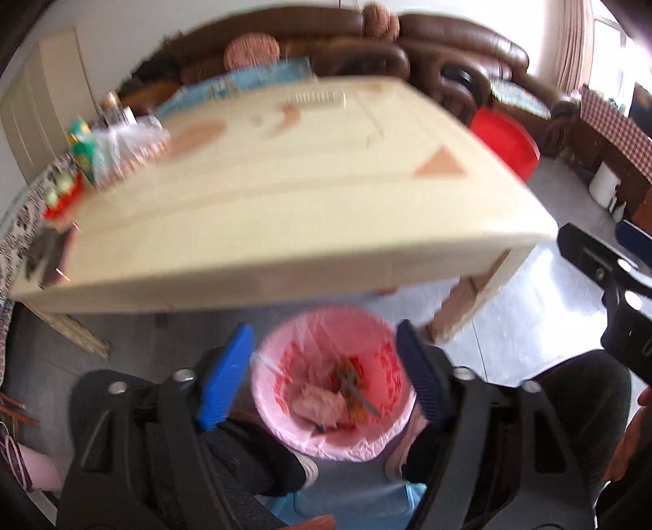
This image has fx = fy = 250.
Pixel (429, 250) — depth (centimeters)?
about 26 cm
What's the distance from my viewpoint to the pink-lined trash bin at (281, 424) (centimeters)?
about 33 cm
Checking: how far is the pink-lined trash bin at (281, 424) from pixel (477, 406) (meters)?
about 0.37 m
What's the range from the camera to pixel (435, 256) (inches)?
about 10 in
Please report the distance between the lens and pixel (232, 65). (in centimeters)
about 112 cm
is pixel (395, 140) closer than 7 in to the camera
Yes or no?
no
